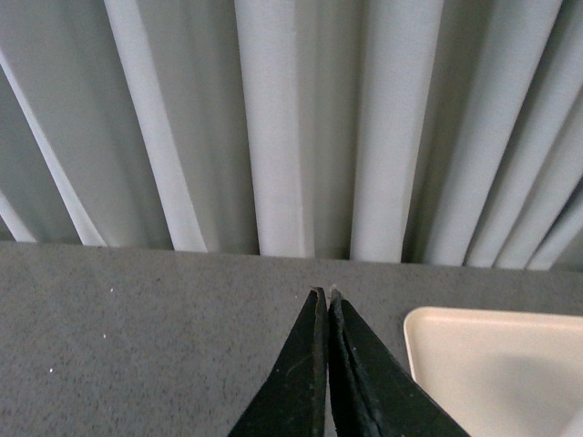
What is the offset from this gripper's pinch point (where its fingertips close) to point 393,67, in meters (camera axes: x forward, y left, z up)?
(0.247, -0.090, 0.172)

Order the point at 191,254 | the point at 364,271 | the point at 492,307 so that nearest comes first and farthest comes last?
the point at 492,307 < the point at 364,271 < the point at 191,254

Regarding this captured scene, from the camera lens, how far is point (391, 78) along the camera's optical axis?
35.6cm

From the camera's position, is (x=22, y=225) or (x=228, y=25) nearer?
(x=228, y=25)

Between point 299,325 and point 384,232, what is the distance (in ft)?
1.346

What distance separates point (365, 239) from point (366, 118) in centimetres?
16.6

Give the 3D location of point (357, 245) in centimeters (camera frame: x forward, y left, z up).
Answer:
(50.5, -9.2, -3.0)

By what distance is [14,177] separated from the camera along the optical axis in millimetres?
486

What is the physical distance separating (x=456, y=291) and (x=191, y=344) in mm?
325

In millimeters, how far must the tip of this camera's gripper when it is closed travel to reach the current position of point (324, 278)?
385

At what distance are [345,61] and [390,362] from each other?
0.369 metres

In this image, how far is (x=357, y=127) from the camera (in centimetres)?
42.2

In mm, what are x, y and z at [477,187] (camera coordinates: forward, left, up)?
(409, -211, 42)

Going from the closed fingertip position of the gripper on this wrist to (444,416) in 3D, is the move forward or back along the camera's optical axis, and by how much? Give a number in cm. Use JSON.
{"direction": "back", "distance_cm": 4.3}

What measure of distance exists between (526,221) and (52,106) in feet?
1.840

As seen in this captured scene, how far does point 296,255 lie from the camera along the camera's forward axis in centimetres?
51.3

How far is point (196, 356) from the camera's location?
0.375 m

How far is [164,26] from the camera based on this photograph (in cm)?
34.3

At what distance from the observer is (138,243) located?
555 millimetres

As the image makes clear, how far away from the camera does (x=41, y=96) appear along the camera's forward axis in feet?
1.258

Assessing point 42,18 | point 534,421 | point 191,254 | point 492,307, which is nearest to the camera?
point 534,421

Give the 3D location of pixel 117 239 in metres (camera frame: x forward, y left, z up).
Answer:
(0.531, 0.255, -0.023)

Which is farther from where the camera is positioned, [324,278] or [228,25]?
[324,278]

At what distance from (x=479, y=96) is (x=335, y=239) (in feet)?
0.825

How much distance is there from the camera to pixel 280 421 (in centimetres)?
5.7

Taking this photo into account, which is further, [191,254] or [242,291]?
[191,254]

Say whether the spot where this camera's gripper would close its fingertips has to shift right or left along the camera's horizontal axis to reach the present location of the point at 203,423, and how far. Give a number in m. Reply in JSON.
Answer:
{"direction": "left", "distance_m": 0.085}
